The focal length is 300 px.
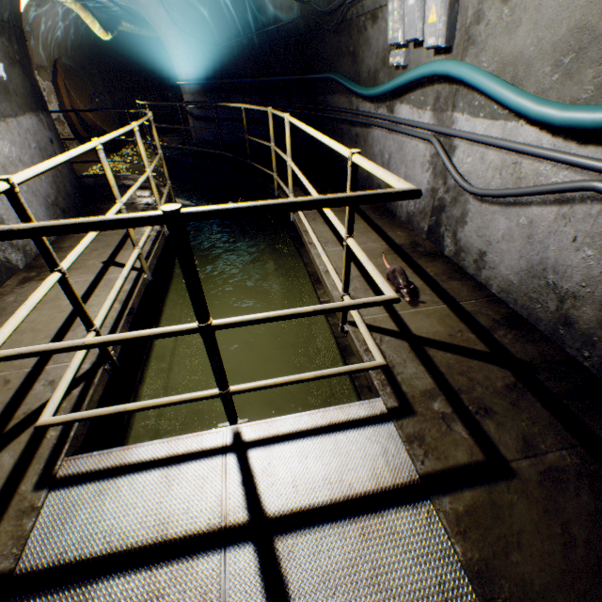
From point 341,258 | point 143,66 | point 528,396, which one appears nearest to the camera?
point 528,396

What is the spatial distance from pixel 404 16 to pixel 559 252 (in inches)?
109

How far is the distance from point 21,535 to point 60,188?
4565 mm

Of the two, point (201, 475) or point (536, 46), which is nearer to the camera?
point (201, 475)

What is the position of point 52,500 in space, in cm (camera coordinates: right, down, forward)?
(-120, 97, 146)

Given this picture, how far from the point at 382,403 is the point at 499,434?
24.4 inches

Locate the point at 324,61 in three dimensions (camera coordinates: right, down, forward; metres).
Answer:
(0.40, -4.16, 5.23)

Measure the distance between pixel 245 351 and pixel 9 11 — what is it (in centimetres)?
496

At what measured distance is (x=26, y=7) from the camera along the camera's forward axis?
8.21 meters

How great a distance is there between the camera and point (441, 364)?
6.68 feet

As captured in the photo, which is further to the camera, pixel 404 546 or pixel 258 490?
pixel 258 490

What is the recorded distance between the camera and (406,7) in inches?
115

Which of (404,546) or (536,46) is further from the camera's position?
(536,46)

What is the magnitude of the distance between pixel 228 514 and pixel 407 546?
796 mm

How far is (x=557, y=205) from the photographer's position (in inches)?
79.0

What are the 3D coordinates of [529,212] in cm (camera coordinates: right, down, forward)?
(168, -66, 222)

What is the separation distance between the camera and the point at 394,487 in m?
1.45

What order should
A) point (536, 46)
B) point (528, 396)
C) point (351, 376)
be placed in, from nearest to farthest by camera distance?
point (528, 396) → point (536, 46) → point (351, 376)

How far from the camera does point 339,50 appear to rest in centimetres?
477

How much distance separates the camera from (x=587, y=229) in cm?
185

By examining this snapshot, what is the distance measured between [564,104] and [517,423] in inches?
72.6

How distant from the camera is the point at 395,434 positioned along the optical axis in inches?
65.7

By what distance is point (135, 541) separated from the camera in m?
1.32
